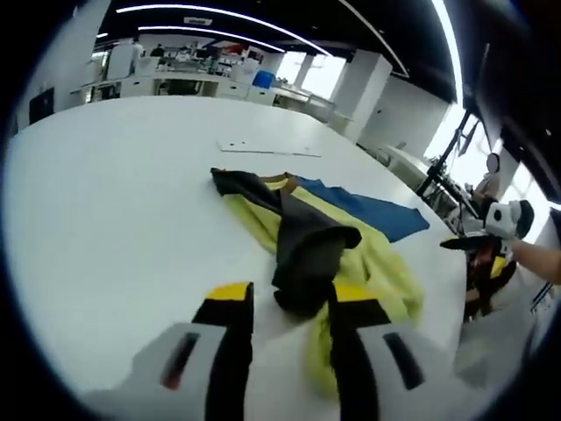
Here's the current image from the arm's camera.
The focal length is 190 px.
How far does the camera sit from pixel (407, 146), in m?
3.93
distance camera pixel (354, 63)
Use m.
3.37
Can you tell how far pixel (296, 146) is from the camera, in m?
0.51
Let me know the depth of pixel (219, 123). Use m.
0.47
